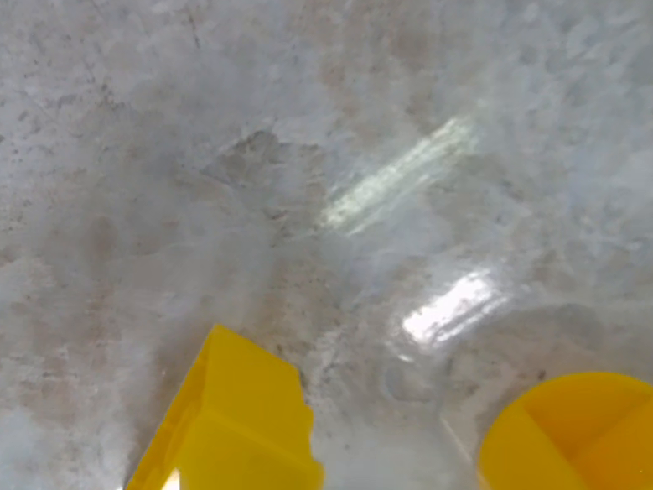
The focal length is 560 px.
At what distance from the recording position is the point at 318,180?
4.23 inches

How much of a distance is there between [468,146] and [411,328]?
3.3cm

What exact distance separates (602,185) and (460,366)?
0.039m

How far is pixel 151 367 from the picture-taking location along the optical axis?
0.113m

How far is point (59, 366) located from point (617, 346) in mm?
109

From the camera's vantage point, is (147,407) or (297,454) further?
(147,407)

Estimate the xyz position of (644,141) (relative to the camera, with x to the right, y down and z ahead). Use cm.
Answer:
(5.1, -1.6, 11.3)

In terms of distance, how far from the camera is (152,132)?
10.1 cm

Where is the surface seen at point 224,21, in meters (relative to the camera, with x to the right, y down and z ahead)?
(-0.019, -0.037, 0.098)

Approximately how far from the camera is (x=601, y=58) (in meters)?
0.108

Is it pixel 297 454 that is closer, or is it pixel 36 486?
pixel 297 454

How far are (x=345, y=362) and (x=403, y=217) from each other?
2.9 centimetres

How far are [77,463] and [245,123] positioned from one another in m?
0.079

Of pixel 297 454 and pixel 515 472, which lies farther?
pixel 515 472

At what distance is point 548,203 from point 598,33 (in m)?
0.027

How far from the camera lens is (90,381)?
11.2 cm

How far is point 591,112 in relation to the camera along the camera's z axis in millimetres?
111

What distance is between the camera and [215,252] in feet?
0.356

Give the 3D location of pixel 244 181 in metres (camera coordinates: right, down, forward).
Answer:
(-0.016, -0.011, 0.106)

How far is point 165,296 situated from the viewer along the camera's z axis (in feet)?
0.359

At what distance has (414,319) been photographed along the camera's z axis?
0.117 m
